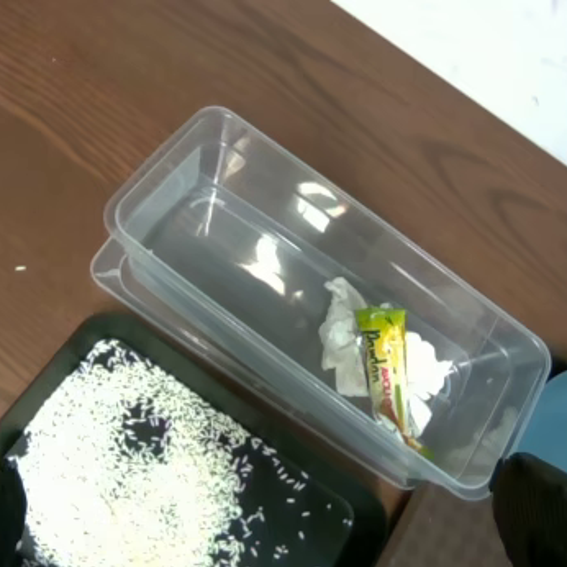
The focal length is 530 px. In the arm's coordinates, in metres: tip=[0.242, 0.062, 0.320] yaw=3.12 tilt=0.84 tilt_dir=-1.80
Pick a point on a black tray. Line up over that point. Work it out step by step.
Black tray: at (340, 548)
Going straight down, the gripper lands at: (148, 493)
Gap right in the picture ~ 0.149 m
Gap up in the picture ~ -0.038 m
Picture right, in the arm's axes = (cos(yaw), sin(yaw)) = (cos(3.12), sin(3.12)) = (-1.000, 0.022)
Picture up, in the arm's axes = (-sin(yaw), cos(yaw)) = (-0.022, -1.000)
Move = gap right * picture right + gap up * picture up = 0.149 * (-1.000, 0.022) + (-0.038) * (-0.022, -1.000) = (-0.148, 0.041) m
Target = tip + move = (0.242, 0.062) + (-0.148, 0.041) = (0.094, 0.103) m
Length of the move = sqrt((-0.148)**2 + 0.041**2) = 0.154 m
Lined up to begin with (within 0.02 m)? 0.154 >= 0.02, so no
